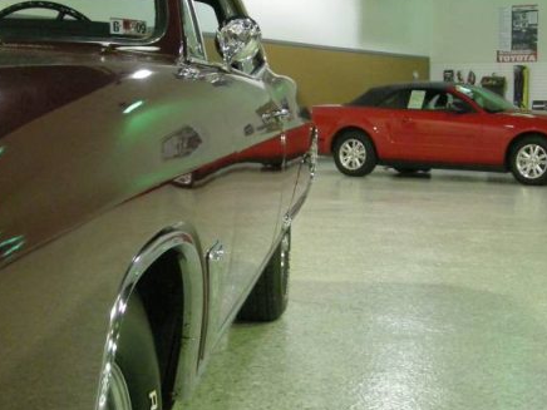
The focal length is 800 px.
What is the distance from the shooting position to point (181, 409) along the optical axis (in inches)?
88.6

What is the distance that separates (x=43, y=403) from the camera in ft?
2.58

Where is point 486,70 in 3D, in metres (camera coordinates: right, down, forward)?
(3.77, -2.41, 14.63)

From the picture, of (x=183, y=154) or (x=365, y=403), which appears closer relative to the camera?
(x=183, y=154)

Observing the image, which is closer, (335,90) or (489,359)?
(489,359)

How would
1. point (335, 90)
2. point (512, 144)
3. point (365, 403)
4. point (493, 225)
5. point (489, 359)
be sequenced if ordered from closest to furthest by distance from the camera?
point (365, 403)
point (489, 359)
point (493, 225)
point (512, 144)
point (335, 90)

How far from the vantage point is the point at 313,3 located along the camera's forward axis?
12214 millimetres

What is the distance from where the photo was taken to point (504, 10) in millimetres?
14297

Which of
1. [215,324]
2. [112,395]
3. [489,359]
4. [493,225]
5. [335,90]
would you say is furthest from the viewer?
[335,90]

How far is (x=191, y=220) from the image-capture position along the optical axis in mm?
1300

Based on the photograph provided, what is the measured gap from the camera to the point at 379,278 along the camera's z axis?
13.2 ft

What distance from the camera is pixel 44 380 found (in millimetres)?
787

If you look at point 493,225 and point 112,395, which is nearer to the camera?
point 112,395

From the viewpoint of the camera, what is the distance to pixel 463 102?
925 centimetres

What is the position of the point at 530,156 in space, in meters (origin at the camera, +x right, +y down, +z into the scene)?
(2.81, -0.55, 9.14)

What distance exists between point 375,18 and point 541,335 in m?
11.2

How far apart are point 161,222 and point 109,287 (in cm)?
21

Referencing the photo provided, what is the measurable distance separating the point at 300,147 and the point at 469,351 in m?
0.93

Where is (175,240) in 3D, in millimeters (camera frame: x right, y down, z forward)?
(-148, 53, 1194)

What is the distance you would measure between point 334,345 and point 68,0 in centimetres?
159

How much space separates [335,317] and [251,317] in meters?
0.35

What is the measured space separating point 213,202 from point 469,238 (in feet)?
13.5

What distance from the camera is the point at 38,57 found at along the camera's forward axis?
50.0 inches
